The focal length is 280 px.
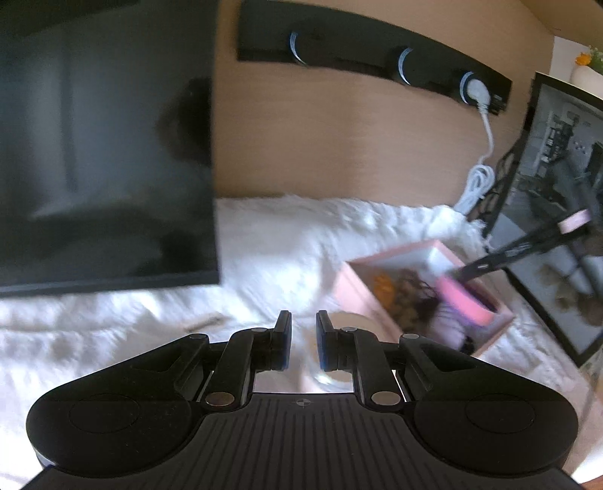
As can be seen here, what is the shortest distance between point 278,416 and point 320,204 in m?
0.397

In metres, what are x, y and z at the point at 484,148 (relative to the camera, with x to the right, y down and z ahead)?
(0.368, -0.207, 0.458)

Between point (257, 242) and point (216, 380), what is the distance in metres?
0.313

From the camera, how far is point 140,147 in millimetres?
210

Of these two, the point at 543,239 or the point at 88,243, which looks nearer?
the point at 543,239

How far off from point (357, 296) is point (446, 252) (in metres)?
0.193

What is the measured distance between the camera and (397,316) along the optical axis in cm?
34.1

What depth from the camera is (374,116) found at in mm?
382

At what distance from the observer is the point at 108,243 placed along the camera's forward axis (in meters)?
0.241

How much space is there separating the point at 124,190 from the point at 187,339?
0.208m

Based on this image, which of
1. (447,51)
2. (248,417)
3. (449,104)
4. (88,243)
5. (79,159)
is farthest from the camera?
(449,104)

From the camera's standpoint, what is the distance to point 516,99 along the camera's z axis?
387 mm

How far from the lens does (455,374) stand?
64mm

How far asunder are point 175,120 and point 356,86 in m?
0.261

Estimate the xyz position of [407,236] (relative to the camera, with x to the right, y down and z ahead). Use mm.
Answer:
(197, -26, 505)

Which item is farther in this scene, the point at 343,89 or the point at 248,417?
the point at 343,89

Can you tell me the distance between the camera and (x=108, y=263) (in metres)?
0.250

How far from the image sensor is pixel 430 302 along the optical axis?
36.6 cm

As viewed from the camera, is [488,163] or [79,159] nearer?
[79,159]

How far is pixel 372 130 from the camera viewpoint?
395mm

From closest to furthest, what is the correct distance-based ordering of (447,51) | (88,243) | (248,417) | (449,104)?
(248,417), (88,243), (447,51), (449,104)

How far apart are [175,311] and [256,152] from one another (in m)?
0.238

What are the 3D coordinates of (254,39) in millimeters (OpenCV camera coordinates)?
(-58, -254, 267)
